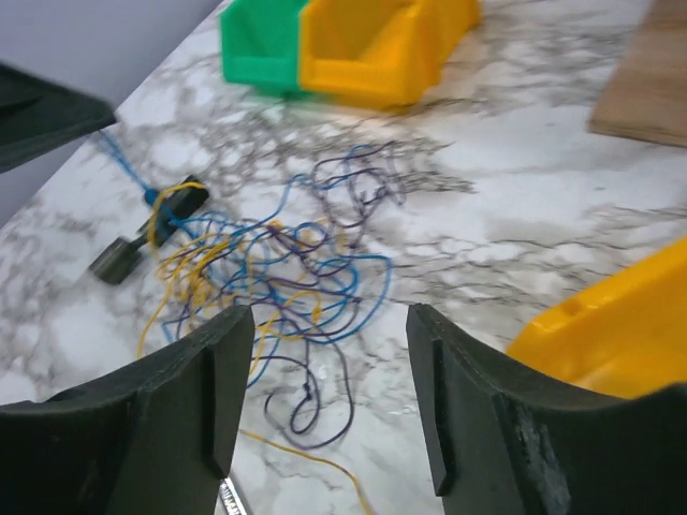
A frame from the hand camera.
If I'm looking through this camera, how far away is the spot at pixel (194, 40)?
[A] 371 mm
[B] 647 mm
B
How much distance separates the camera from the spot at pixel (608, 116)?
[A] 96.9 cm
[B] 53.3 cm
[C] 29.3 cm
C
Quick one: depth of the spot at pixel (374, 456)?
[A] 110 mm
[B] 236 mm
B
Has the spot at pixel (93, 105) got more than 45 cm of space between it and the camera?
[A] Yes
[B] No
B
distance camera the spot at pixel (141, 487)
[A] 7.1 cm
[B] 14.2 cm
A
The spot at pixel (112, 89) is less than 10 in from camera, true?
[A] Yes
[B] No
B
